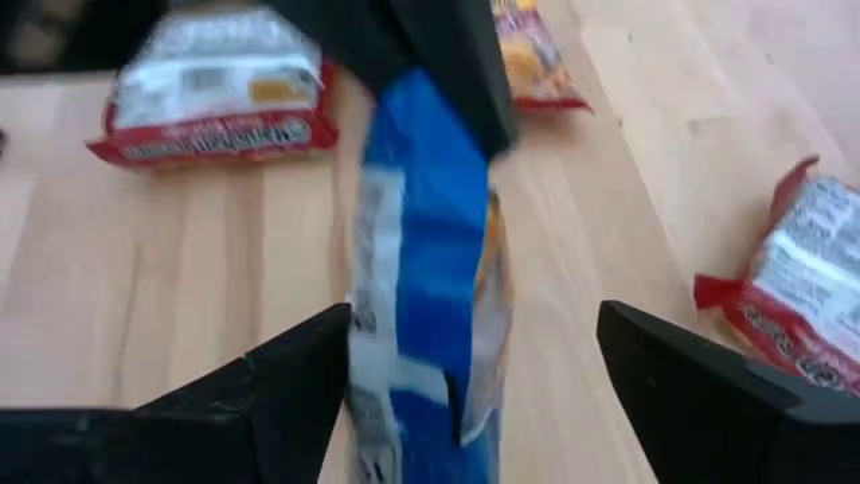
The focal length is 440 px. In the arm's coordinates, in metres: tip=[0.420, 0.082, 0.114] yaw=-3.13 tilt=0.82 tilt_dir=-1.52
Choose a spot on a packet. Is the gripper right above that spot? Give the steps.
Packet: at (432, 280)
Spot straight below the gripper: (474, 318)
Offset right in the image ≈ -0.009 m
Offset up in the image ≈ -0.006 m (measured in the arm's xy plane; from this camera angle, the point appears above the landing spot)
Image right, in the arm's axes = (cos(yaw), sin(yaw)) = (cos(-3.13), sin(-3.13)) = (-1.000, -0.012)
Image up, in the arm's axes = (-sin(yaw), cos(yaw)) = (0.012, -1.000)
Move = offset right × image right + offset up × image up = -0.009 × (-1.000, -0.012) + (-0.006) × (0.012, -1.000) = (0.009, 0.006) m
Target = tip + move = (0.420, 0.082) + (0.009, 0.006) = (0.429, 0.088) m
Length of the move = √(0.009² + 0.006²) = 0.011 m
Lined up (within 0.02 m)? 0.011 < 0.02, so yes
